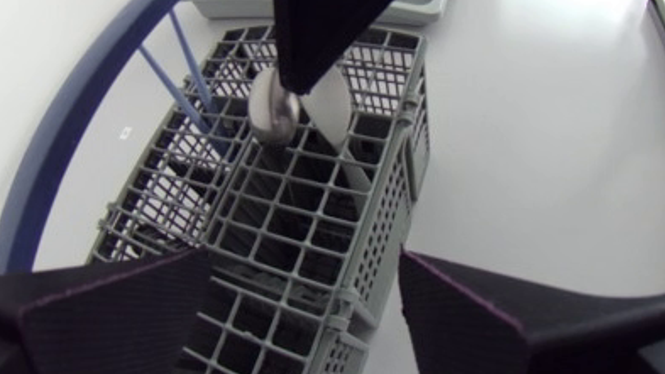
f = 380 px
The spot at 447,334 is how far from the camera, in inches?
That's 2.7 inches.
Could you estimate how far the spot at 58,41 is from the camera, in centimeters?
The depth is 51.9 centimeters.
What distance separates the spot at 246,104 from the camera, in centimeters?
Roughly 21.3 centimeters.
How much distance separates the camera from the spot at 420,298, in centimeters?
The depth is 8.8 centimeters.
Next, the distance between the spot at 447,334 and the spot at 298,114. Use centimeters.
14.2 centimeters
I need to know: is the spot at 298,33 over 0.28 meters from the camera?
No
